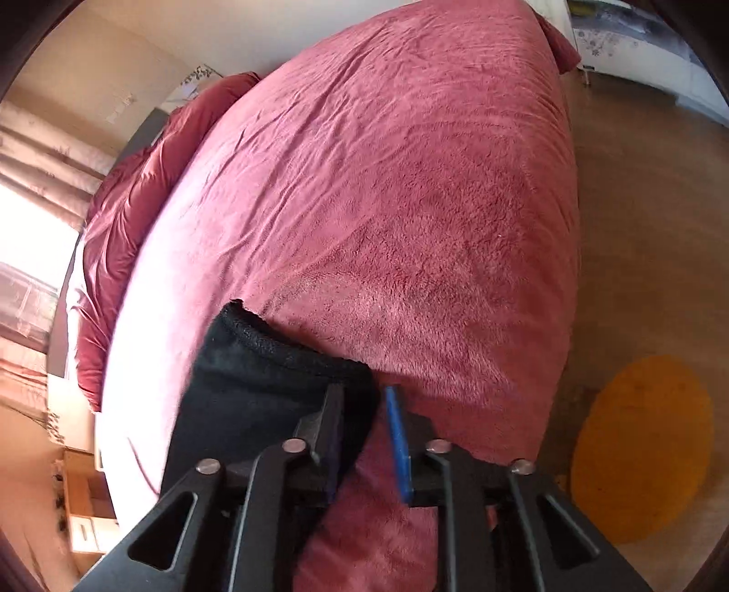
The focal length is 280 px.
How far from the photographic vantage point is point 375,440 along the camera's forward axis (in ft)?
0.494

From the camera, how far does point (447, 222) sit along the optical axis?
170 millimetres

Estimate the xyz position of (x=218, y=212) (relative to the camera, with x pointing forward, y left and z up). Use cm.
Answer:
(40.3, 23.6, 17.2)

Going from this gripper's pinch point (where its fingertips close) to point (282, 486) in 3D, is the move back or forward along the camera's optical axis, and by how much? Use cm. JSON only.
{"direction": "back", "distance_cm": 6.9}

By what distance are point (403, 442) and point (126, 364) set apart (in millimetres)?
796

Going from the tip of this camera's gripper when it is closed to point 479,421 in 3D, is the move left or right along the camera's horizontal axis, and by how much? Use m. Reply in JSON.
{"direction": "right", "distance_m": 0.058}

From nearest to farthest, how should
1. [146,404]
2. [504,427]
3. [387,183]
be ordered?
[504,427] → [387,183] → [146,404]

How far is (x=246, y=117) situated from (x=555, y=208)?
794 millimetres

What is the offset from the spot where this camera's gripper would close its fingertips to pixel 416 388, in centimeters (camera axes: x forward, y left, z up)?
(2.0, -2.9, -0.3)

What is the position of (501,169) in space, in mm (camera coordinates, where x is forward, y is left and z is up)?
(159, -97, 102)

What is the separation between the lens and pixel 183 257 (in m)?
0.438

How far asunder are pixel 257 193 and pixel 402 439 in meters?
0.363

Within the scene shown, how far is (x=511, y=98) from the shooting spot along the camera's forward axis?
16.9 cm

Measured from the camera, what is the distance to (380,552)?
122 millimetres

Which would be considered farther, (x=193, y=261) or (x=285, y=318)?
(x=193, y=261)

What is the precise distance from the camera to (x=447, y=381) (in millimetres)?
141

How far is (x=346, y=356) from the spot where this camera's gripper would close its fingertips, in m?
0.053

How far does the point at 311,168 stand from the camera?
0.936 feet

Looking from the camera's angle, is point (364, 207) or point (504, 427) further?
point (364, 207)

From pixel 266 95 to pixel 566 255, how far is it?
0.838 m

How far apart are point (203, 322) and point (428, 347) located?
0.924 feet

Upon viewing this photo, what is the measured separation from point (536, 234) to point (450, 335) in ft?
0.279

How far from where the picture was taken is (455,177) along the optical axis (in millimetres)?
176

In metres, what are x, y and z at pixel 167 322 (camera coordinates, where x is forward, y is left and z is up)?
(0.394, 0.325, -0.010)

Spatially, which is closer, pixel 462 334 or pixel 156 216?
pixel 462 334

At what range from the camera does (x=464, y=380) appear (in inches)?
5.40

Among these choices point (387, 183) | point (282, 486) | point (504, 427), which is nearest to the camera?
point (282, 486)
